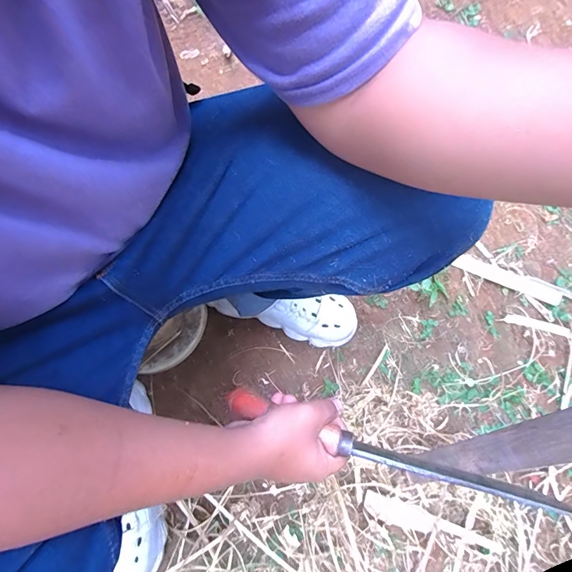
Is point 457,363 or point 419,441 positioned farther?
point 457,363

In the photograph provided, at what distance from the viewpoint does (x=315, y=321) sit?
0.632 m

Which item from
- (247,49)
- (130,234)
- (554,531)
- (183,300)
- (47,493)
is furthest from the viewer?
(554,531)

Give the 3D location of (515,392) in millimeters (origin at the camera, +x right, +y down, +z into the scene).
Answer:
(375, 174, 611)

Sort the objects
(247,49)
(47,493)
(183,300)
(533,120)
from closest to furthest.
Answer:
(533,120) < (47,493) < (247,49) < (183,300)

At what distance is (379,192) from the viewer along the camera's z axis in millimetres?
292

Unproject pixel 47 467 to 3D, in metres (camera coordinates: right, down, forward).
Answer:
(-0.127, 0.097, 0.200)

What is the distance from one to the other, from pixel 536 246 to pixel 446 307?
0.763ft

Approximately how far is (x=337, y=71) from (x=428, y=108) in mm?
60

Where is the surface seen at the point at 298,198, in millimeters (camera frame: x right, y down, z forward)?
(10, -73, 314)

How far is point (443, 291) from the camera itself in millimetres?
684

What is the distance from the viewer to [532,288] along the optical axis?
68.3cm

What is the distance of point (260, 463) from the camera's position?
1.012 feet

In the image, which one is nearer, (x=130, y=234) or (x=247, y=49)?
(x=247, y=49)

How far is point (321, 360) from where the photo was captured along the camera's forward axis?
66.5 cm

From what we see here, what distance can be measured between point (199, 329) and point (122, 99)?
1.581ft

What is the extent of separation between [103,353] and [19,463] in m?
0.135

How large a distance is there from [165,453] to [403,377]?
18.55 inches

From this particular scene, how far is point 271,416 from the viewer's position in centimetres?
33.7

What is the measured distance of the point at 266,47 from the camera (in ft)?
0.735

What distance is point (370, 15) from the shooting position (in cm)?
20.3

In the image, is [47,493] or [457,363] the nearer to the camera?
[47,493]

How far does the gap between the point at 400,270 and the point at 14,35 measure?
0.288 meters
